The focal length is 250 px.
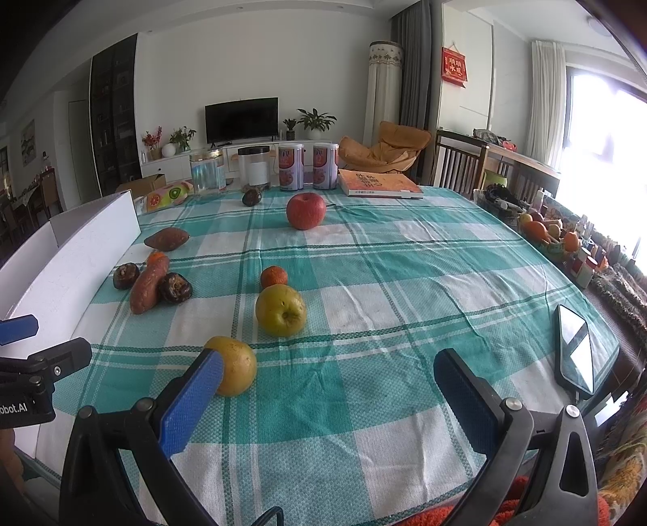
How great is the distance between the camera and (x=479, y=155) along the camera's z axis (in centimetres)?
159.2

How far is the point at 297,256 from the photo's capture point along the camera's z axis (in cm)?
35.4

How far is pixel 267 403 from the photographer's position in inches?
7.04

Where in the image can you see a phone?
[574,348]

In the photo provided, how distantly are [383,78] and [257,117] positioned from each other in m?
1.50

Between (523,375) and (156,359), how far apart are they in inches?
15.11

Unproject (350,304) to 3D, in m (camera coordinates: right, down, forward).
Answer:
(0.025, 0.030, 0.279)

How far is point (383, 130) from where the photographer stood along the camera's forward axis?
2190 millimetres

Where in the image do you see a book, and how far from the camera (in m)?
[378,184], 0.599 m

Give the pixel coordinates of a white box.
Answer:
[69, 259]

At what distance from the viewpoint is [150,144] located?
215.3 cm

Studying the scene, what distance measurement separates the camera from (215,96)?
6.876 feet

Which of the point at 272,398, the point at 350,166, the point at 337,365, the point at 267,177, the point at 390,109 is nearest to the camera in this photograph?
the point at 272,398

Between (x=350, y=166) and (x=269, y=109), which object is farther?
(x=269, y=109)

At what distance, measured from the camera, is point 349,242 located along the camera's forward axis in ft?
1.28

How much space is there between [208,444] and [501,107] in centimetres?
348.5

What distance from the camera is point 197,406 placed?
0.08 metres

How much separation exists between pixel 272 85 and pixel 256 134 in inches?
25.42

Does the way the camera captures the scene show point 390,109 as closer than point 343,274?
No

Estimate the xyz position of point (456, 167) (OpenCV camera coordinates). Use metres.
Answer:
(1.179, -1.016, 1.903)

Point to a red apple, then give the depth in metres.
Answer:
(306, 211), 0.396 metres

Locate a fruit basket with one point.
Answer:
(544, 235)
